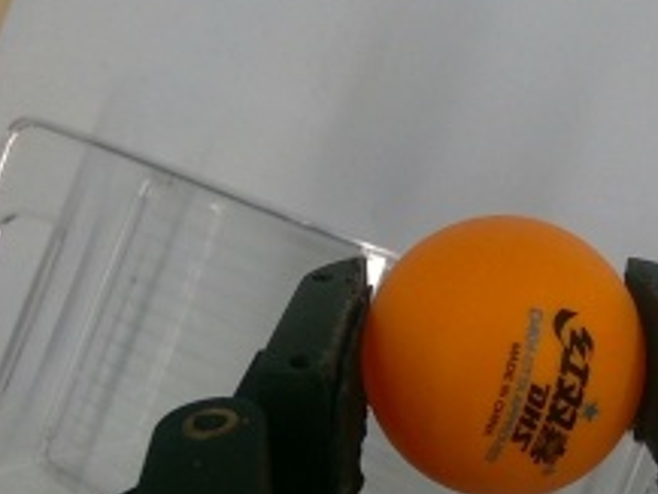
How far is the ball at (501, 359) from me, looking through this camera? Close to 6.7 centimeters.
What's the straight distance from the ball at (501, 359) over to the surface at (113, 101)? Looks like 32.3 centimeters.
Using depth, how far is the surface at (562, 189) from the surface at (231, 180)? ~15.2 centimeters
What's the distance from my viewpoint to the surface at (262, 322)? Its depth is about 30.3 centimeters.
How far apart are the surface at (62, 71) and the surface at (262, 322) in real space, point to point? Around 17.6 centimeters, point to point.
